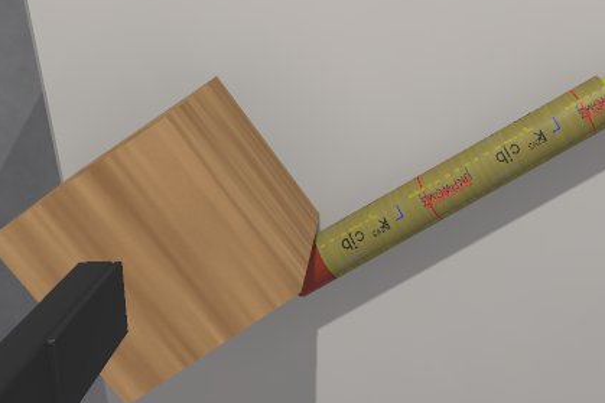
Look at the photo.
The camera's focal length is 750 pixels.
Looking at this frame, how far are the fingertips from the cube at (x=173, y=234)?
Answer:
8.9 cm
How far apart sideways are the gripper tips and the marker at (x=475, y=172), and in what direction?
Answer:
2.6 cm right
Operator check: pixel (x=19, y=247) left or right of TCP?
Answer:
Left
